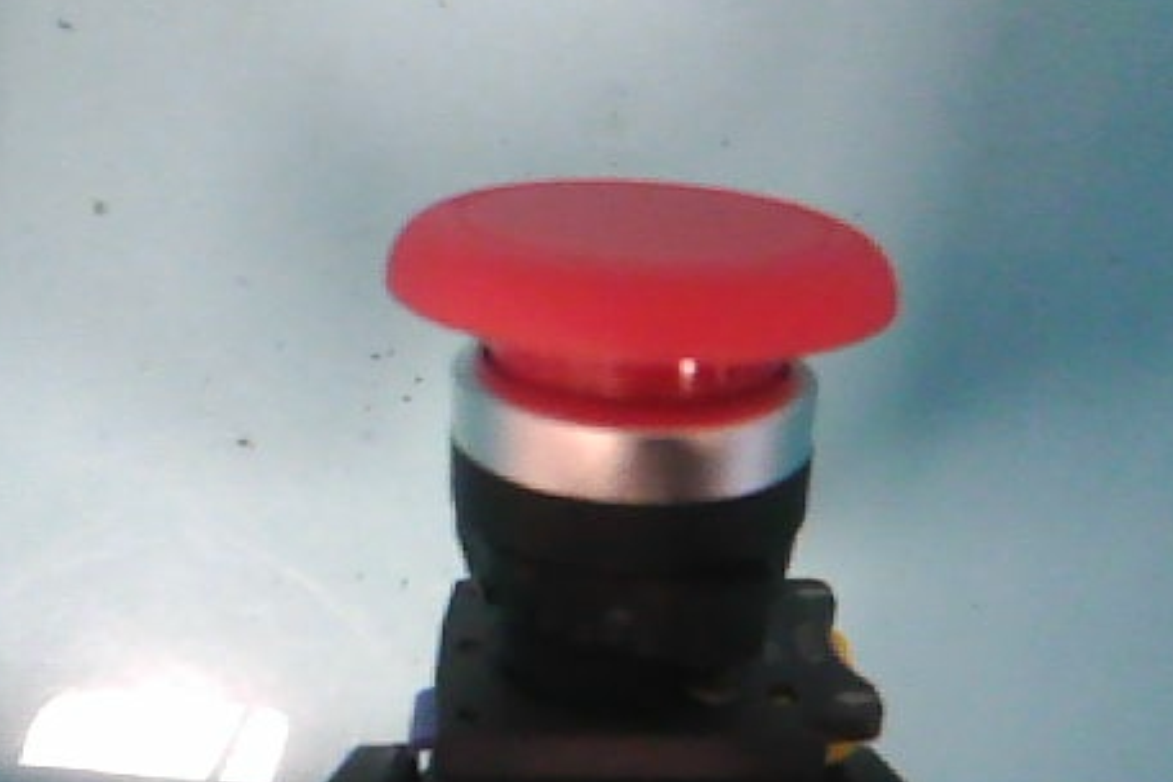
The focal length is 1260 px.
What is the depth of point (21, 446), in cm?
18.0
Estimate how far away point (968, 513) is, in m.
0.192
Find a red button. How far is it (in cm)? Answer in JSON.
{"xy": [613, 291], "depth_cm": 8.4}
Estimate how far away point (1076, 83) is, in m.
0.183
